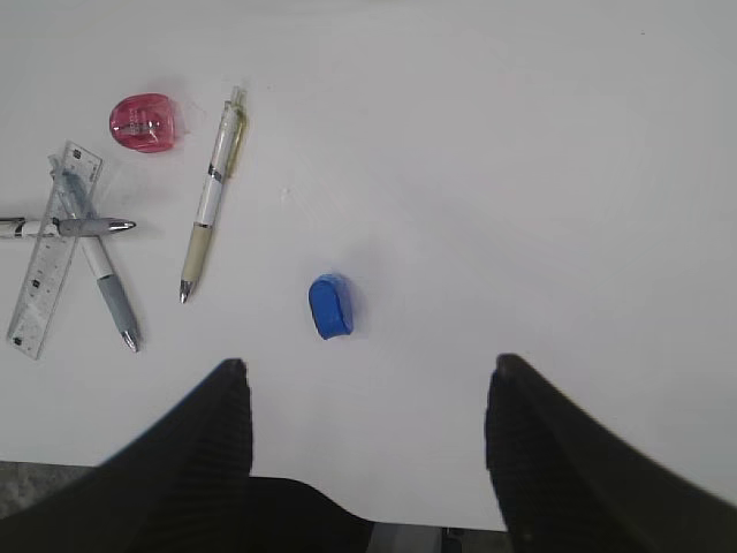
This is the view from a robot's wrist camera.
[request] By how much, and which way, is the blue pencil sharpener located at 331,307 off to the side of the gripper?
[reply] 17 millimeters left, more or less.
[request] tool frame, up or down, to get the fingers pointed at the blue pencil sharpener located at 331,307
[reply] It's down.
